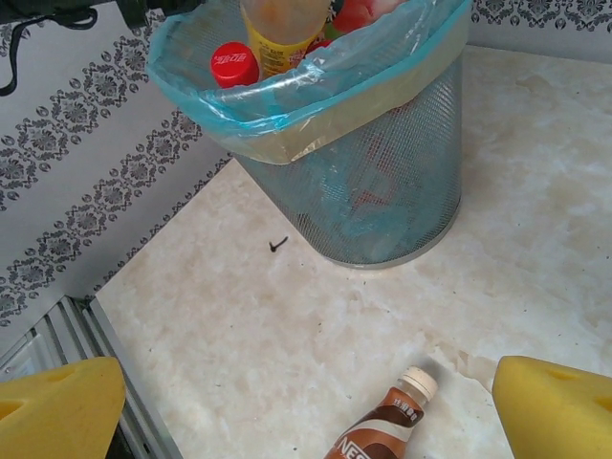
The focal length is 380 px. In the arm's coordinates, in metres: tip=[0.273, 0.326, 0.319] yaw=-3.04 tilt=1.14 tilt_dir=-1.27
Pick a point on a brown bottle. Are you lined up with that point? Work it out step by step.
Brown bottle: pixel (382, 431)
Spot straight below the gripper: below the image
Error right in the image ~ -0.039 m
Error up in the image ~ 0.028 m
Image right, in the arm's axes = (cos(yaw), sin(yaw)) = (cos(-3.04), sin(-3.04)) = (-0.995, -0.101)
Image up, in the arm's axes = (-sin(yaw), cos(yaw)) = (0.101, -0.995)
Move = error right * image right + error up * image up = -0.039 * (-0.995, -0.101) + 0.028 * (0.101, -0.995) = (0.042, -0.024) m
Goal = tip + move = (0.273, 0.326) + (0.042, -0.024) = (0.315, 0.302) m
Distance to move = sqrt(0.042**2 + (-0.024)**2) = 0.048 m
Lined up (within 0.02 m)? 0.048 >= 0.02, so no
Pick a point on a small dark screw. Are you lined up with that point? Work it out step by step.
Small dark screw: pixel (278, 245)
Spot straight below the gripper: below the image
Error right in the image ~ -0.164 m
Error up in the image ~ 0.277 m
Image right, in the arm's axes = (cos(yaw), sin(yaw)) = (cos(-3.04), sin(-3.04)) = (-0.995, -0.101)
Image up, in the arm's axes = (-sin(yaw), cos(yaw)) = (0.101, -0.995)
Move = error right * image right + error up * image up = -0.164 * (-0.995, -0.101) + 0.277 * (0.101, -0.995) = (0.191, -0.259) m
Goal = tip + move = (0.273, 0.326) + (0.191, -0.259) = (0.464, 0.067) m
Distance to move = sqrt(0.191**2 + (-0.259)**2) = 0.322 m
Lined up (within 0.02 m)? 0.322 >= 0.02, so no
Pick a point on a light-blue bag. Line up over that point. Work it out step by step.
Light-blue bag: pixel (373, 80)
Spot straight below the gripper: below the image
Error right in the image ~ 0.027 m
Error up in the image ~ 0.184 m
Image right, in the arm's axes = (cos(yaw), sin(yaw)) = (cos(-3.04), sin(-3.04)) = (-0.995, -0.101)
Image up, in the arm's axes = (-sin(yaw), cos(yaw)) = (0.101, -0.995)
Move = error right * image right + error up * image up = 0.027 * (-0.995, -0.101) + 0.184 * (0.101, -0.995) = (-0.008, -0.186) m
Goal = tip + move = (0.273, 0.326) + (-0.008, -0.186) = (0.265, 0.140) m
Distance to move = sqrt((-0.008)**2 + (-0.186)**2) = 0.186 m
Already lined up (within 0.02 m)? 0.186 >= 0.02, so no
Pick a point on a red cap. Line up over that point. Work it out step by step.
Red cap: pixel (234, 65)
Spot straight below the gripper: below the image
Error right in the image ~ -0.062 m
Error up in the image ~ 0.225 m
Image right, in the arm's axes = (cos(yaw), sin(yaw)) = (cos(-3.04), sin(-3.04)) = (-0.995, -0.101)
Image up, in the arm's axes = (-sin(yaw), cos(yaw)) = (0.101, -0.995)
Move = error right * image right + error up * image up = -0.062 * (-0.995, -0.101) + 0.225 * (0.101, -0.995) = (0.084, -0.218) m
Goal = tip + move = (0.273, 0.326) + (0.084, -0.218) = (0.357, 0.108) m
Distance to move = sqrt(0.084**2 + (-0.218)**2) = 0.234 m
Already lined up (within 0.02 m)? 0.234 >= 0.02, so no
